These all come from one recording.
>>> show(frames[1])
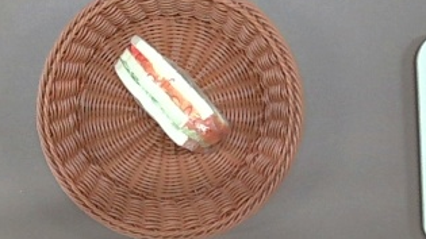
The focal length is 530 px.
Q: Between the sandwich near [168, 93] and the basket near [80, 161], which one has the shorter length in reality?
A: the sandwich
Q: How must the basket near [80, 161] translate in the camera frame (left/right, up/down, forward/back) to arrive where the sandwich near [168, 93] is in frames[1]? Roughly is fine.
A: right: 103 millimeters; up: 68 millimeters; back: 95 millimeters
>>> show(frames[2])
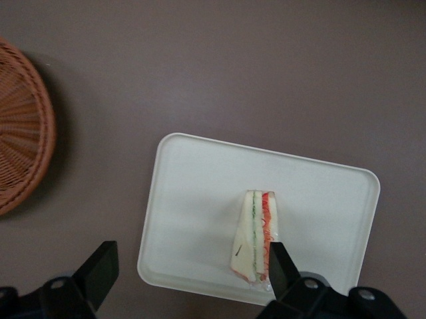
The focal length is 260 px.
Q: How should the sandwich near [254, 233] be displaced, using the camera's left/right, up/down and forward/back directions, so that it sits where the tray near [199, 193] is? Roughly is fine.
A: left: 88 millimeters; up: 60 millimeters; forward: 31 millimeters
